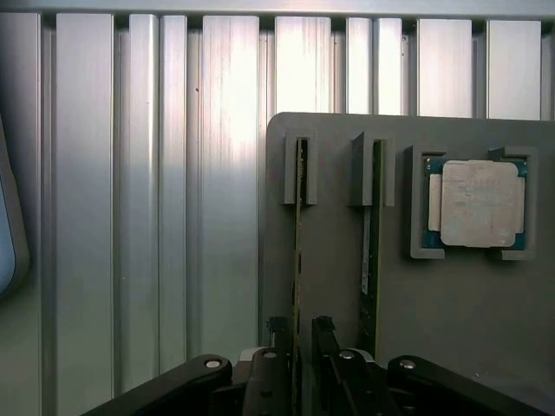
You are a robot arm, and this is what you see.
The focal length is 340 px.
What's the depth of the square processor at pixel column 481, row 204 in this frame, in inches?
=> roughly 6.6in
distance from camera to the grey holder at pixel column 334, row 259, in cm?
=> roughly 18.1cm
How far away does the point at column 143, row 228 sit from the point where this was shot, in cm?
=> roughly 18.6cm
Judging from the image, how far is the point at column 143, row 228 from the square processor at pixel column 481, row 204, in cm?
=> roughly 17.6cm
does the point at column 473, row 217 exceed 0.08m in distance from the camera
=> yes
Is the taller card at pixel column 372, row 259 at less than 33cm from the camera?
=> yes
